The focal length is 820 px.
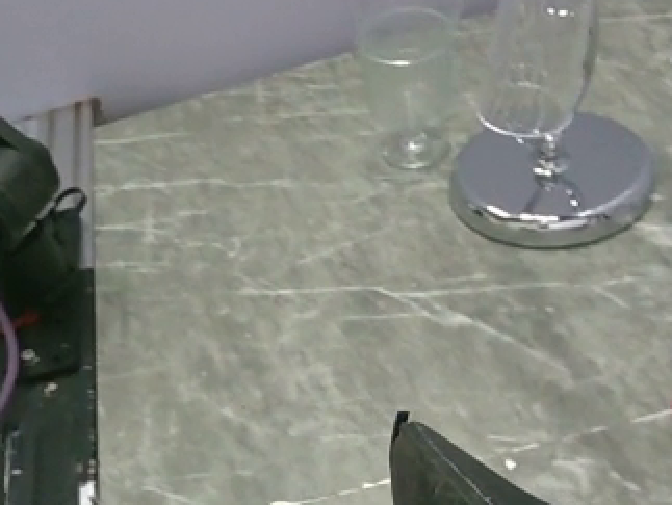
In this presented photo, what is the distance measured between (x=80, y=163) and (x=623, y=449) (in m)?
0.56

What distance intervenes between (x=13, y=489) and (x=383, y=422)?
9.90 inches

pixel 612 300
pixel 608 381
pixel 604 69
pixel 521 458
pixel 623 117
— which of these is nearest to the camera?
pixel 521 458

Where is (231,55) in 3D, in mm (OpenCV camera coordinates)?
(-113, -209, 887)

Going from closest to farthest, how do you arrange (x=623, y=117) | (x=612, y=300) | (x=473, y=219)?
(x=612, y=300) < (x=473, y=219) < (x=623, y=117)

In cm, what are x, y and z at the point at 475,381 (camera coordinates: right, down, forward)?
(8.8, 8.4, 53.6)

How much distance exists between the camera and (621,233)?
61.6cm

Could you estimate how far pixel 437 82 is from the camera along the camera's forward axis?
0.66 metres

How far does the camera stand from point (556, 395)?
20.44 inches

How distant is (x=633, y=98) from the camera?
0.73 meters

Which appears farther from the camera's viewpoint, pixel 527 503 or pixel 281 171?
pixel 281 171

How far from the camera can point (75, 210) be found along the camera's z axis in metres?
0.72

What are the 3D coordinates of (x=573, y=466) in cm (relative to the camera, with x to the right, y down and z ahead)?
(13.5, 12.4, 48.1)

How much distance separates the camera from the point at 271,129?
2.587 ft

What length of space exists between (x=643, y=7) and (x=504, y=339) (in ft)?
1.43

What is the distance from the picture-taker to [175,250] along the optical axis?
68.0 centimetres

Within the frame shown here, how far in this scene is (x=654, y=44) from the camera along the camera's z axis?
787 millimetres

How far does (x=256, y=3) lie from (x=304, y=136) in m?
0.18

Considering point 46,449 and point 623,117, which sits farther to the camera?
point 623,117

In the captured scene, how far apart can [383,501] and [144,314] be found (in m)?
0.25

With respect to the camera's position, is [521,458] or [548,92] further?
[548,92]

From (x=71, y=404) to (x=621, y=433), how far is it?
363mm

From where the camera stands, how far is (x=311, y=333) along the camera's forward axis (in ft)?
1.93
